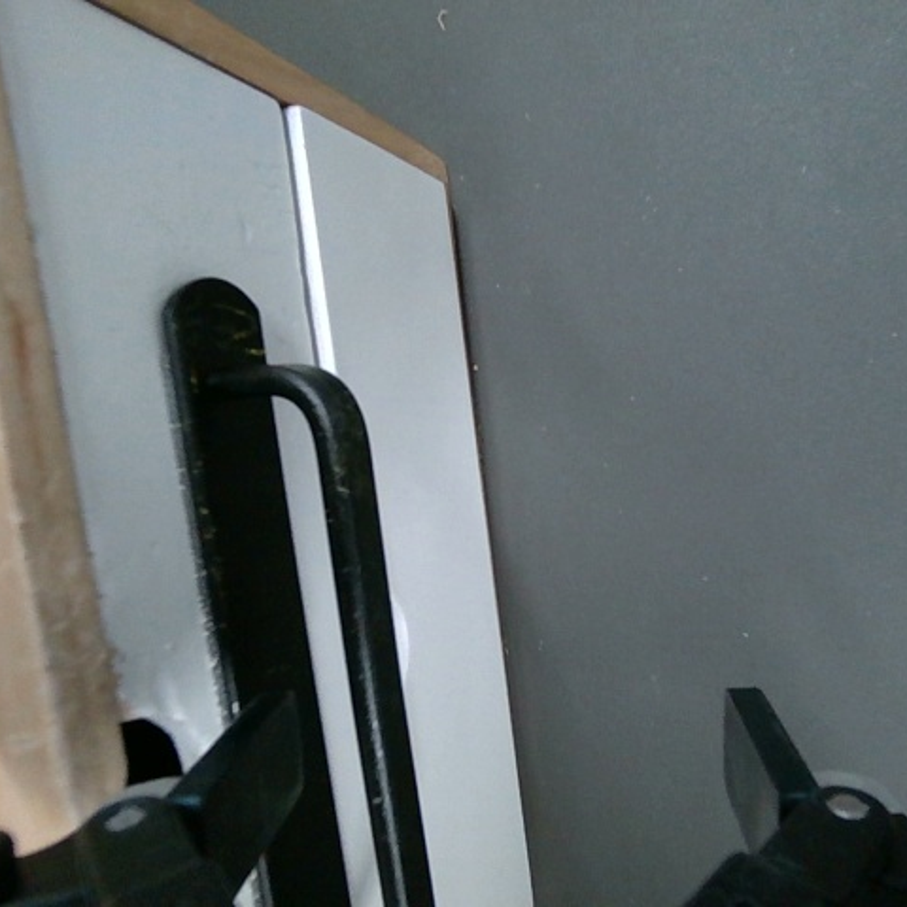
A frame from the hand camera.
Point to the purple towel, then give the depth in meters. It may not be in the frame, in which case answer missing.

missing

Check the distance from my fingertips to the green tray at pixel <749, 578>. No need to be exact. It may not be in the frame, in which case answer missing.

missing

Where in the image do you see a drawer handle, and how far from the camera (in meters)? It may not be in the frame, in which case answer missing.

<356, 626>, 0.17 meters

